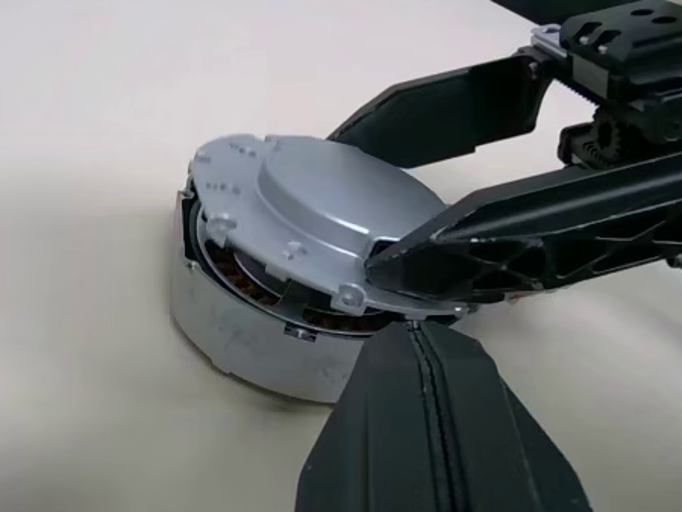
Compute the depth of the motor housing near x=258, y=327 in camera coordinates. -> I'd estimate 14.8 cm.
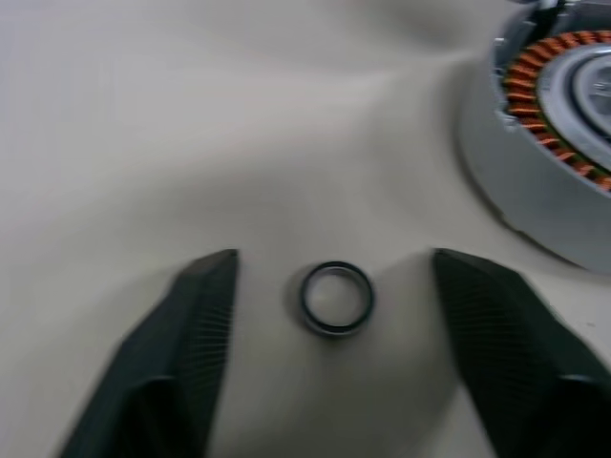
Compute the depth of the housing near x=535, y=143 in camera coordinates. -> I'd estimate 9.0 cm.
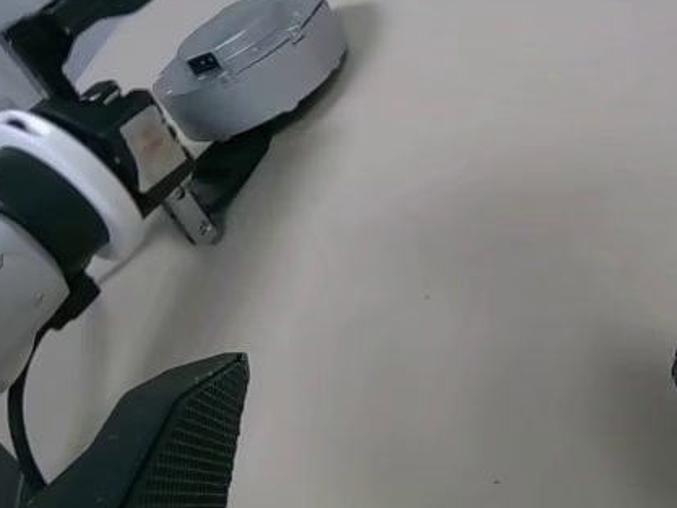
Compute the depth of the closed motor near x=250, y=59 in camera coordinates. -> I'd estimate 28.8 cm.
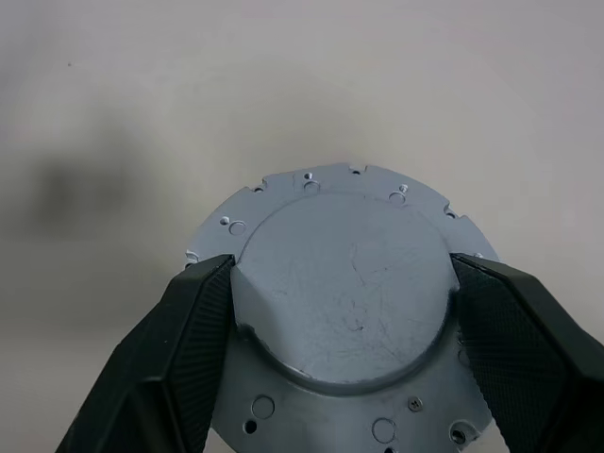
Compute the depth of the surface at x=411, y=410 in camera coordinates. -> I'd estimate 7.8 cm.
